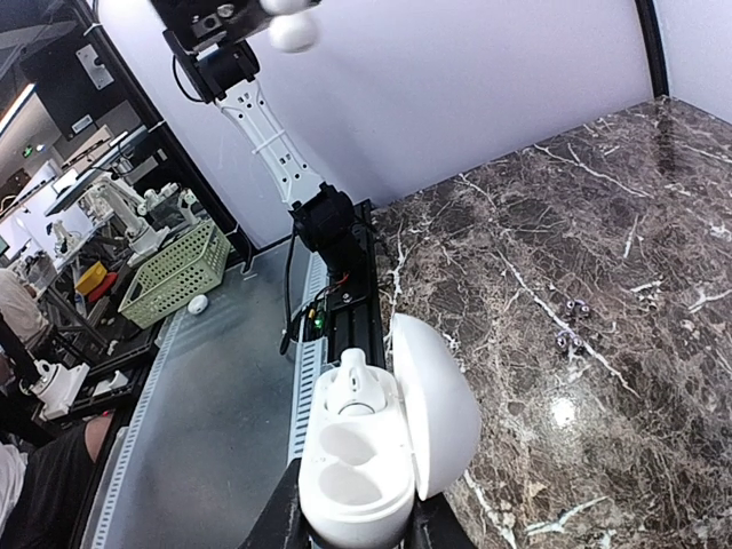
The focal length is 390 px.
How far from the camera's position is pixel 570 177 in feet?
1.798

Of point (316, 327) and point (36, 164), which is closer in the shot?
point (316, 327)

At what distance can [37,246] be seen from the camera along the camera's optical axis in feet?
8.806

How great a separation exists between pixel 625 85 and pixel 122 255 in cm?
379.3

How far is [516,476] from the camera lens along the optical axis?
11.35 inches

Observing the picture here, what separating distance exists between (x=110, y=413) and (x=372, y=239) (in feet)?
2.093

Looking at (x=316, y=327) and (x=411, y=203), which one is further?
(x=411, y=203)

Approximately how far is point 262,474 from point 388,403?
15.47 inches

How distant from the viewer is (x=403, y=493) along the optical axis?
0.223 ft

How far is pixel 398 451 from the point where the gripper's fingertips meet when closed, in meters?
0.024

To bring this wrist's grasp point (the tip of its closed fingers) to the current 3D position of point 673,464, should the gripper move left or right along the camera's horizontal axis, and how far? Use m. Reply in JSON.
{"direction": "right", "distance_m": 0.257}

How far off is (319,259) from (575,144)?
1.703 feet

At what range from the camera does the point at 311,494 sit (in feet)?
0.225

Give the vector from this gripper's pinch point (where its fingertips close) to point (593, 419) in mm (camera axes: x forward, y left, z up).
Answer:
(195, -211, -76)

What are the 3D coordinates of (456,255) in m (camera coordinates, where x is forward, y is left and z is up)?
(0.546, -0.145, 0.028)

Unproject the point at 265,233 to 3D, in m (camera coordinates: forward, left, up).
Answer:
(0.851, 0.197, 0.092)

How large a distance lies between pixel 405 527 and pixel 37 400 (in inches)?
42.57

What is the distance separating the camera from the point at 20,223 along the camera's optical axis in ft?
8.560

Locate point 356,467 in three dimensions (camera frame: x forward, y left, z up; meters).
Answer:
(0.073, 0.000, -0.039)

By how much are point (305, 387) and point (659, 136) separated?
2.317 ft

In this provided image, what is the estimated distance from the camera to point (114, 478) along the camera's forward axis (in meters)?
0.510

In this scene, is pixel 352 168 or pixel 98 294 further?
pixel 98 294

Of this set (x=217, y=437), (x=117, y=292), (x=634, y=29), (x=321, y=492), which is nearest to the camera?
(x=321, y=492)

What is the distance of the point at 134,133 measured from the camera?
0.776m

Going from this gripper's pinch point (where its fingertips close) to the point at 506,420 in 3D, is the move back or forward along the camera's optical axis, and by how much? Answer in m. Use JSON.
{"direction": "forward", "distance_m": 0.240}

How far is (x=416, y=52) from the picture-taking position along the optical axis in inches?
24.43

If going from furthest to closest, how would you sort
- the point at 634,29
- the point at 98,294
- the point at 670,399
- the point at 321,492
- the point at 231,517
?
the point at 98,294 > the point at 634,29 > the point at 231,517 > the point at 670,399 > the point at 321,492
